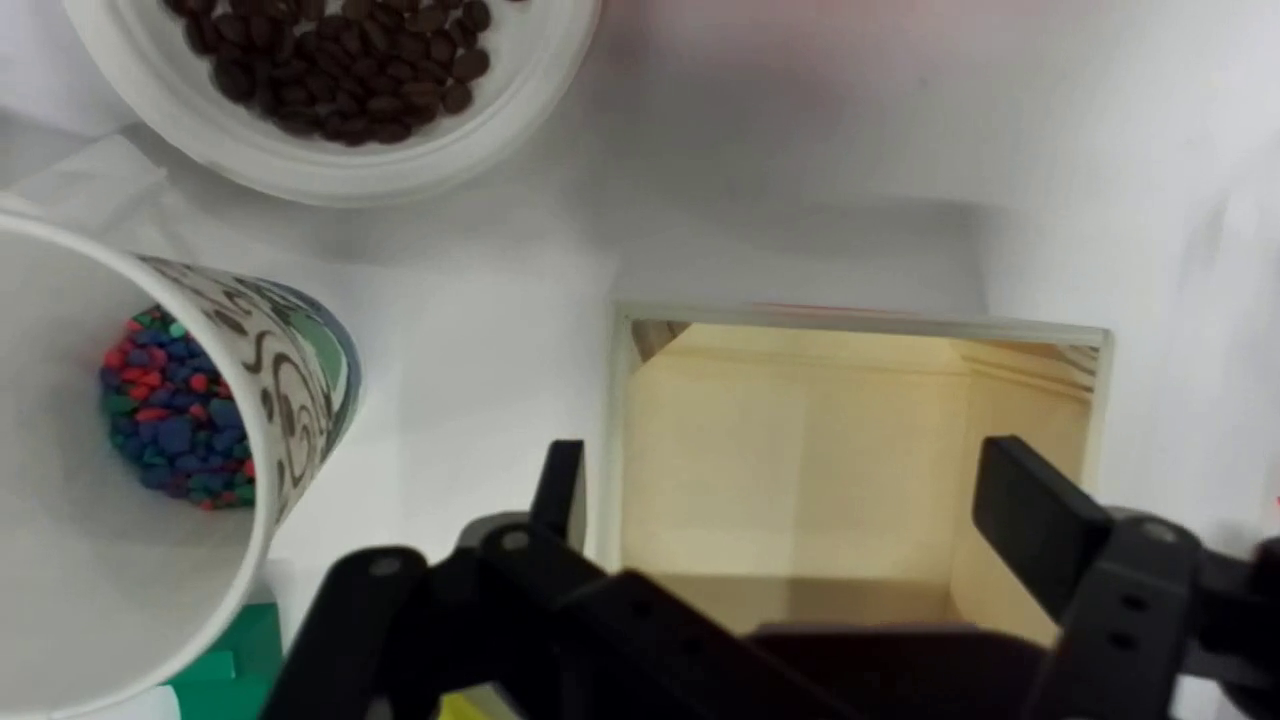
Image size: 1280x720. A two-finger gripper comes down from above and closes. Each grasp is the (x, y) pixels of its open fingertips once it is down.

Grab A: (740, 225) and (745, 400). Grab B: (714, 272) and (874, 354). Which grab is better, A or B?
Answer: A

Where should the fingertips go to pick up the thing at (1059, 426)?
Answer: [[818, 358], [824, 274]]

